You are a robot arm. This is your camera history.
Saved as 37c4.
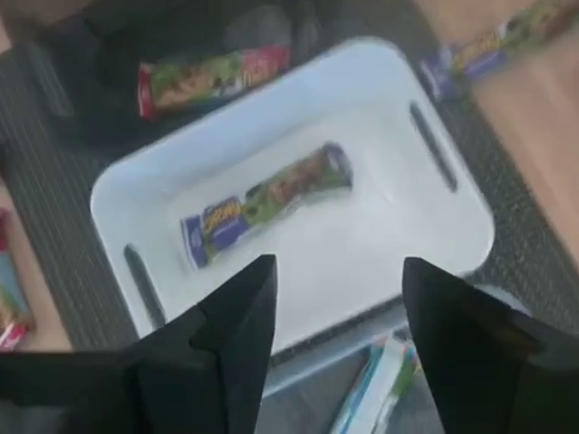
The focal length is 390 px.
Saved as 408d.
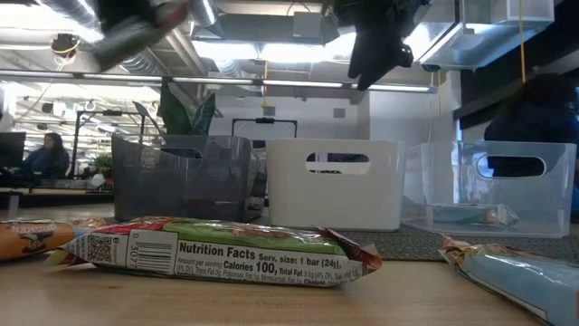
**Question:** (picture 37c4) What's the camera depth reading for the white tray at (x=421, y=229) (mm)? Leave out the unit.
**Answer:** 275

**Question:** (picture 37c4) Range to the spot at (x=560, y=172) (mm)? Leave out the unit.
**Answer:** 271

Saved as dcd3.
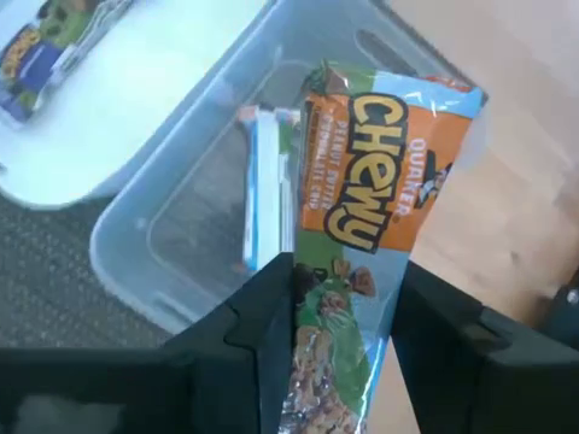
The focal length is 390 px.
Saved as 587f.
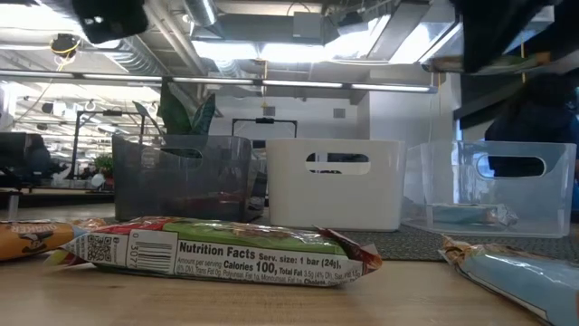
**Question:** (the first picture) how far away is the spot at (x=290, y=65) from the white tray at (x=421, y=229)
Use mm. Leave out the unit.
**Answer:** 152

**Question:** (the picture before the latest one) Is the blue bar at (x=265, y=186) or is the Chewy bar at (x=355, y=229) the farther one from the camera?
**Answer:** blue bar

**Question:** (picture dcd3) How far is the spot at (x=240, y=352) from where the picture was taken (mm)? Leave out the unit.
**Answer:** 59

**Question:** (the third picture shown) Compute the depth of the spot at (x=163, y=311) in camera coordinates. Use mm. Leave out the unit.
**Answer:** 202

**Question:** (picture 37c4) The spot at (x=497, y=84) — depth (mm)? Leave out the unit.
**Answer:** 282

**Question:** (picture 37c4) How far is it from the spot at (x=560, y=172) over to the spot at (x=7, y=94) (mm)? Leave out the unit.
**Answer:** 444

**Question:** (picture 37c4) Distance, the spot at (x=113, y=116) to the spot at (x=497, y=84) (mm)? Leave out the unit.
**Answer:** 298

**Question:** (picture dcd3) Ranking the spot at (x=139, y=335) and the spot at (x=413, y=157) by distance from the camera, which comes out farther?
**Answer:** spot at (x=139, y=335)

